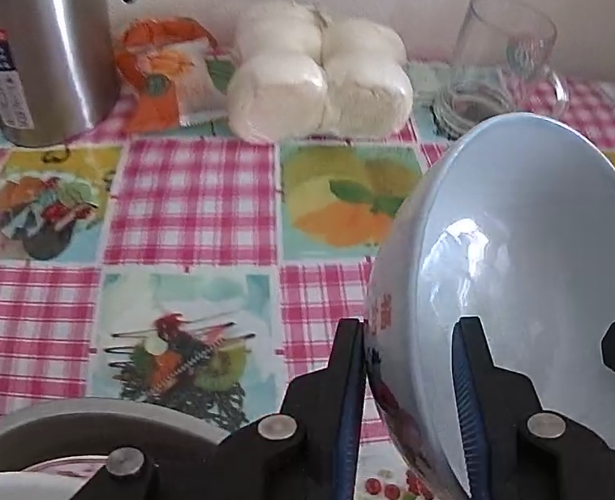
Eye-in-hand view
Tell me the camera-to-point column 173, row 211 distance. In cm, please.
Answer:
35.0
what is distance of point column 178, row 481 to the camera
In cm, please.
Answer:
7.6
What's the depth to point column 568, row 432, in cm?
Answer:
7.1
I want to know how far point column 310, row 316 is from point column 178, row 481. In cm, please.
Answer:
23.7
